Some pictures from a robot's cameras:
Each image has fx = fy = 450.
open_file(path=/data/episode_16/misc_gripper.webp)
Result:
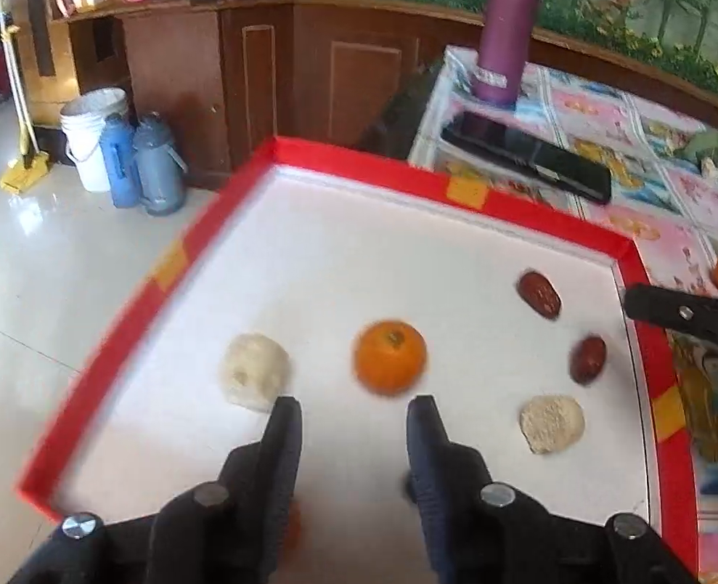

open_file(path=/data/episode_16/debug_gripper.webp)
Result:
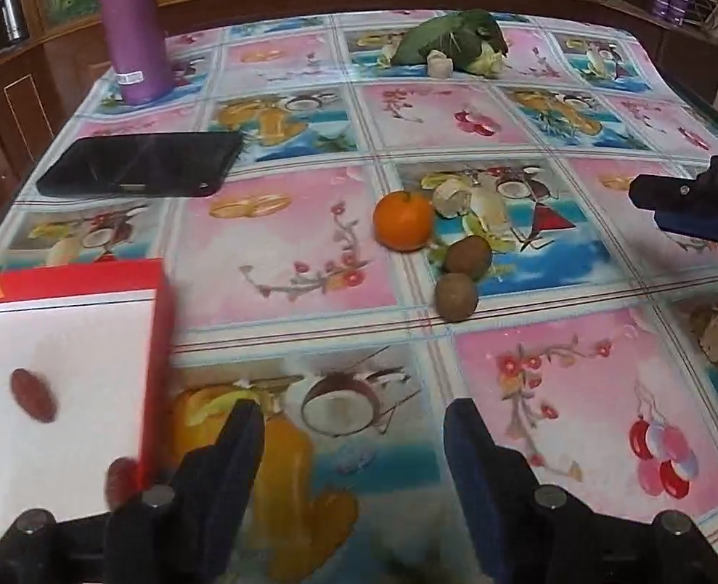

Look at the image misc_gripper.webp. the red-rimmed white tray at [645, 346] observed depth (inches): 8.7
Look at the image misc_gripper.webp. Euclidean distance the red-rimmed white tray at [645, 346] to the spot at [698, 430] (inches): 2.5
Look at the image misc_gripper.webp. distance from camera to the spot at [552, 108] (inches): 20.9
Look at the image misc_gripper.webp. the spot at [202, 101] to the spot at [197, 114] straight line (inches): 2.2
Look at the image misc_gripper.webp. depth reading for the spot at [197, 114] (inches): 55.8
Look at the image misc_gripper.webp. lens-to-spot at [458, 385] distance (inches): 7.9
